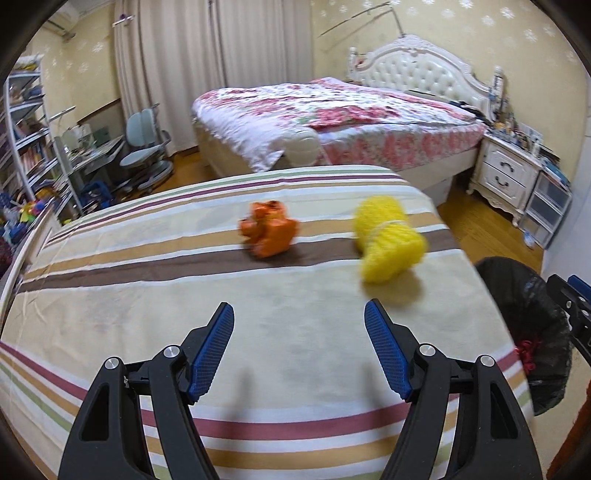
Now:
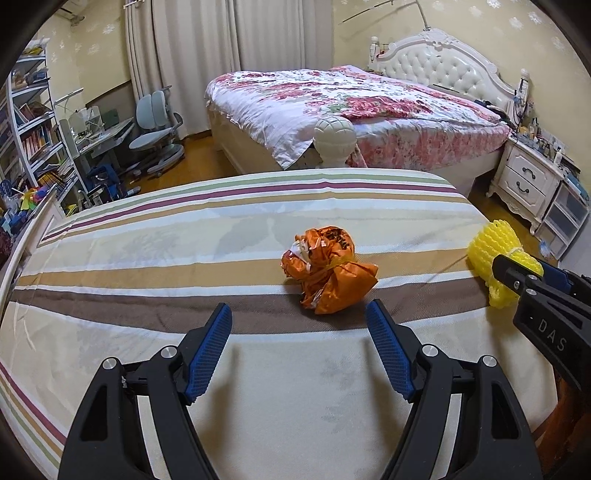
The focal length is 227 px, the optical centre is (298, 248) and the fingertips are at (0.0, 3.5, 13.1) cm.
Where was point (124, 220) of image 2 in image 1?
[126, 217]
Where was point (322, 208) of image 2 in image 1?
[274, 196]
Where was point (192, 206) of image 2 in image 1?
[179, 202]
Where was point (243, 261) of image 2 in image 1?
[215, 233]
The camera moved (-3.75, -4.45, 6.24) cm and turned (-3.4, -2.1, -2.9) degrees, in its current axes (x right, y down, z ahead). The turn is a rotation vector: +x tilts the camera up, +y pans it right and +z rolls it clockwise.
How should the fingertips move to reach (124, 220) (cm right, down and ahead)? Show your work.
Match in image 1: (126, 217)
Lens distortion: too large to triangulate
Depth by eye ≈ 22.7 cm
Right of the camera ≈ -22.4 cm
Down from the camera ≈ -3.6 cm
From the fingertips = (right, down, depth) − fingertips = (-22.4, -3.6, 22.7) − (0.0, 3.5, 13.1) = (-22.4, -7.1, 9.6) cm
Between the fingers? no
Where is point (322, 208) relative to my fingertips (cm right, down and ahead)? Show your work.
Match in image 1: (274, 196)
Lens distortion: small
With the camera's turn undone = (274, 196) rotated by (3.4, 2.1, 2.9) degrees = (285, 181)
Parallax in x = 285 − 322 = -37 px
Pixels from centre = 285 − 298 = -13 px
Depth = (focal length × move right − pixels from centre × move ahead) / parallax = (227 × (-3.75) − (-13) × 6.24) / (-37) = (-851.25 − (-81.12)) / (-37) = -770.13 / (-37) = 20.8 cm
Right of the camera = (x − centre x) × depth / focal length = (322 − 298) × 20.8 / 227 = 2.2 cm
Down from the camera = (y − centre y) × depth / focal length = (208 − 248) × 20.8 / 227 = -3.7 cm
From the fingertips = (right, down, depth) − fingertips = (2.2, -3.7, 20.8) − (0.0, 3.5, 13.1) = (2.2, -7.2, 7.7) cm
Between the fingers? no
